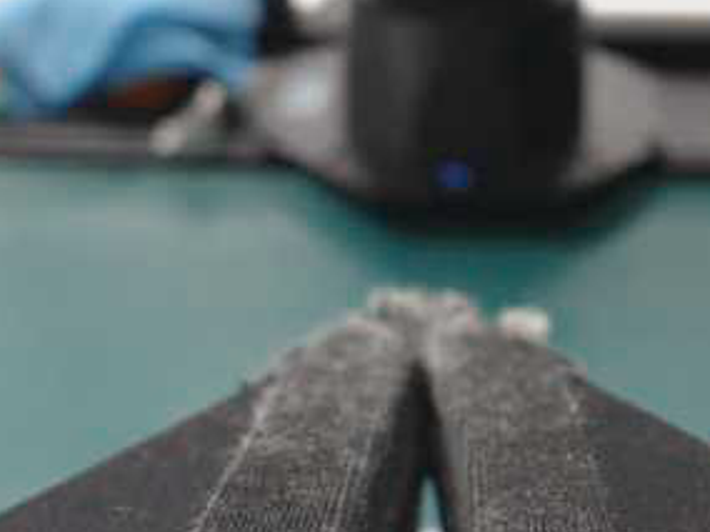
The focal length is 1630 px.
depth reading for the spot at pixel x=96, y=113 (inches): 36
the spot at pixel x=1, y=173 distance from lens (inches): 33
the spot at pixel x=108, y=146 depth from viewpoint (inches): 34
more remote of the spot at pixel x=463, y=278 and the spot at pixel x=231, y=76: spot at pixel x=231, y=76
distance camera to the spot at pixel x=681, y=410 (inches): 26
the spot at pixel x=321, y=71 depth (from camera) (inches): 35
measured distance the spot at pixel x=1, y=173 to the spot at pixel x=108, y=146 (inches): 2
